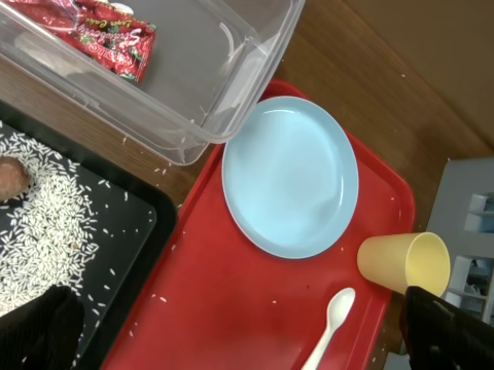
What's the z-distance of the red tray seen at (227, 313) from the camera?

The red tray seen at (227, 313) appears at a camera distance of 351 mm.

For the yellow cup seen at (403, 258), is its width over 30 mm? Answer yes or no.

Yes

